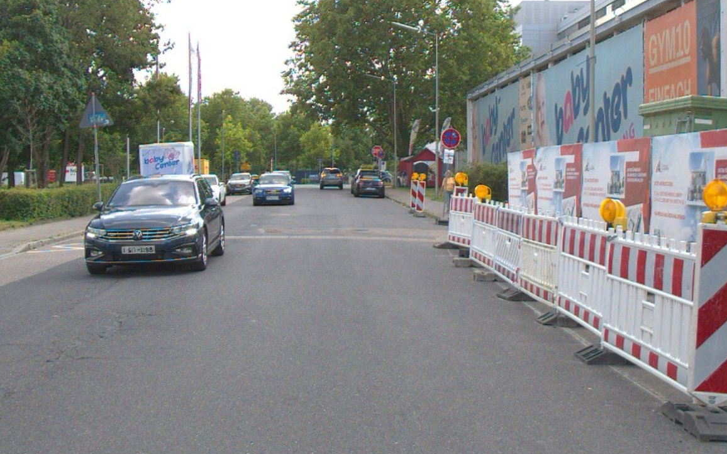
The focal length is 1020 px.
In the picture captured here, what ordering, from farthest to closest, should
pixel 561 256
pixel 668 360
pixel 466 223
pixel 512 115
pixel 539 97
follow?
pixel 512 115 → pixel 539 97 → pixel 466 223 → pixel 561 256 → pixel 668 360

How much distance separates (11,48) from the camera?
162ft

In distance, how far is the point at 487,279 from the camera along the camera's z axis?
15.2m

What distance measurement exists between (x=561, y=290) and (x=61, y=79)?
147 feet

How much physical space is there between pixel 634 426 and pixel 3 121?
5090 cm

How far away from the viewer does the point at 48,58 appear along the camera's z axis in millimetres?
55192

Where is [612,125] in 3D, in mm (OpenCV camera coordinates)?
(9840, -3811, 39931)

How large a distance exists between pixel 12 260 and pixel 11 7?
119 ft

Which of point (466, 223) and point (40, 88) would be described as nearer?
point (466, 223)

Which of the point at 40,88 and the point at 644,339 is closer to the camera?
the point at 644,339

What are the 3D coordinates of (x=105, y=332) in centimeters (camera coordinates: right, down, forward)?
(-254, 99, 1008)

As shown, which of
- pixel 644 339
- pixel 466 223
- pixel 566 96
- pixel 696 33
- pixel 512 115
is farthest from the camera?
pixel 512 115

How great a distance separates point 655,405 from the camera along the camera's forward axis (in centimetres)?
712

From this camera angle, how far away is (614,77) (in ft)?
130

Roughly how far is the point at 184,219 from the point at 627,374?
9.11 metres

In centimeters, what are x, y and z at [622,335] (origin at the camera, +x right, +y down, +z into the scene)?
(215, 86, 848)

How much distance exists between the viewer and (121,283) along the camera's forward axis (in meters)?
14.5

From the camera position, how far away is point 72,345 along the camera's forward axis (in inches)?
366

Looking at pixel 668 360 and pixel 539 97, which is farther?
pixel 539 97

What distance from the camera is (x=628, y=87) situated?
38.0 m

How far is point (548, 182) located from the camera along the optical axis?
19589 mm

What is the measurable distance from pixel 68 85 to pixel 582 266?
46.5m

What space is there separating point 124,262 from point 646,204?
25.3 feet
